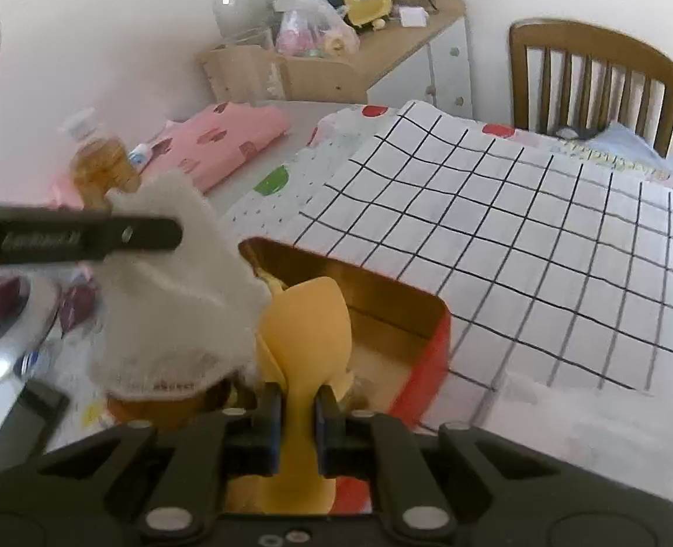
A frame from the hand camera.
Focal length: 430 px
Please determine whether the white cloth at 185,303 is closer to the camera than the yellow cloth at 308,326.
no

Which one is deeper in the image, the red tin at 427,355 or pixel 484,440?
The red tin at 427,355 is the farther one.

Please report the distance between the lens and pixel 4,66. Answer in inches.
It's about 18.0 in away.

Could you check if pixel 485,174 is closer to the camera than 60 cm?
yes

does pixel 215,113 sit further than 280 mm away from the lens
yes

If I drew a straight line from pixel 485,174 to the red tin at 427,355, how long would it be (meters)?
Close to 0.282 m.

